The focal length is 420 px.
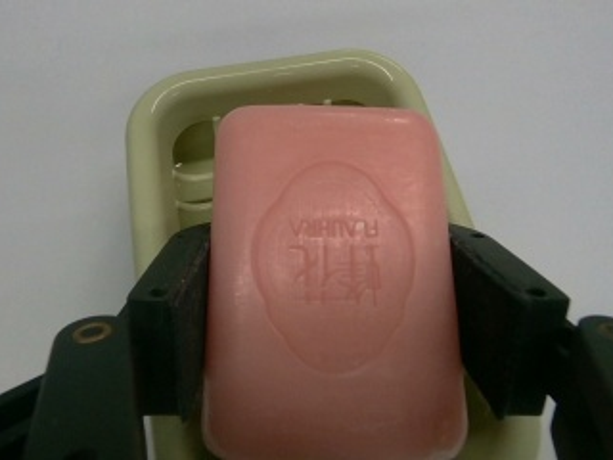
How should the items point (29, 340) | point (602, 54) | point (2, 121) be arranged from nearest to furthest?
point (29, 340) < point (2, 121) < point (602, 54)

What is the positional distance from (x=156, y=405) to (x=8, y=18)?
174mm

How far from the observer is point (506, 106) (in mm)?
163

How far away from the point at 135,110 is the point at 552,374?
0.11 metres

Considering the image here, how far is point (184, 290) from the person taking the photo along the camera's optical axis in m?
0.07

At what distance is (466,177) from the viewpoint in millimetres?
151

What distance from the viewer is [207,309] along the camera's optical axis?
0.247ft

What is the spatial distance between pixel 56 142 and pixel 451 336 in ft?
0.46

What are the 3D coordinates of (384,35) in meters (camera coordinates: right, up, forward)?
(0.031, 0.079, 0.170)

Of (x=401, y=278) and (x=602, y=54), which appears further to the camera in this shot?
(x=602, y=54)

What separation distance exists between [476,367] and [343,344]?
26 millimetres

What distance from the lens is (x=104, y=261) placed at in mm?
129

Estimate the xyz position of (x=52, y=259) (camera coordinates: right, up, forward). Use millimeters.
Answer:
(-81, -10, 128)

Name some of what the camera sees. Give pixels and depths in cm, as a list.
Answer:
- soap dish (152, 123): 11.2 cm

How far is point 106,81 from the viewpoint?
5.98 inches

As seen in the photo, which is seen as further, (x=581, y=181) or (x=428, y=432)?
(x=581, y=181)

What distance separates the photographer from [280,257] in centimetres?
7.2

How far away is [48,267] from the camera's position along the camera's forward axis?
0.417 feet
